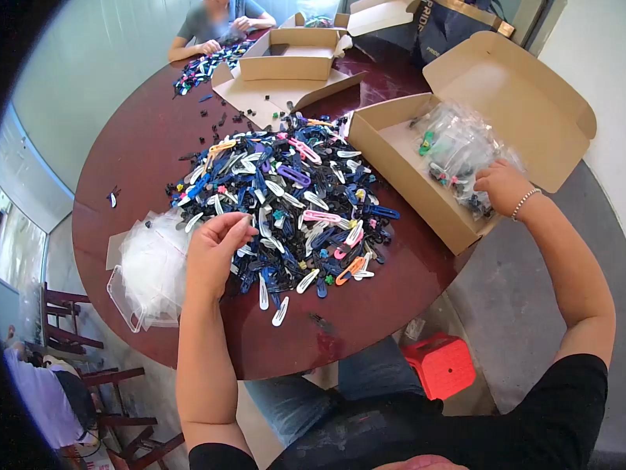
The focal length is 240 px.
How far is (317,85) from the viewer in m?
0.597

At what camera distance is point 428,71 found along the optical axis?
45.5 centimetres

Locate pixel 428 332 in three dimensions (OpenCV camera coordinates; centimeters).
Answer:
(65.4, 57.7, 120.9)

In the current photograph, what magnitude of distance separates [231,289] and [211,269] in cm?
10.7

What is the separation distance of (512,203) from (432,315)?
1151 mm

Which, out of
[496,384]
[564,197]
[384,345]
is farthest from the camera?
[496,384]

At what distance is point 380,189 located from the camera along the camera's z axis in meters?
0.437

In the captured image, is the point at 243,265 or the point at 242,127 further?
the point at 242,127

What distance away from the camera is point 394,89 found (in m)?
0.877

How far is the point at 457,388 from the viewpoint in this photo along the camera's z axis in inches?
29.35

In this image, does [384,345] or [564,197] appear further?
[384,345]

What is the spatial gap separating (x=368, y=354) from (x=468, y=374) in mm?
669

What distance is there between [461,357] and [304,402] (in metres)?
0.780

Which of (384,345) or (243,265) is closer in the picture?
(243,265)

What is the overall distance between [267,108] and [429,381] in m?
1.106

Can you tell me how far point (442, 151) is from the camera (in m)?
0.427

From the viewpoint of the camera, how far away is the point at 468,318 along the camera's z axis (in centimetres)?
98.6

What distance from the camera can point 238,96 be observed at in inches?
22.74

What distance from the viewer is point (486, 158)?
1.203ft

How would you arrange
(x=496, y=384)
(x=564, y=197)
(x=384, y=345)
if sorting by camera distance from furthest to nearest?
(x=496, y=384) > (x=384, y=345) > (x=564, y=197)

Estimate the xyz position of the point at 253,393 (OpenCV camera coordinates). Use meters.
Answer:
(-0.173, 0.407, 0.519)

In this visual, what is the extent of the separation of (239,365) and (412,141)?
56.6 cm

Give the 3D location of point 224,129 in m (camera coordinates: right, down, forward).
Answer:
(-0.226, -0.254, 0.527)
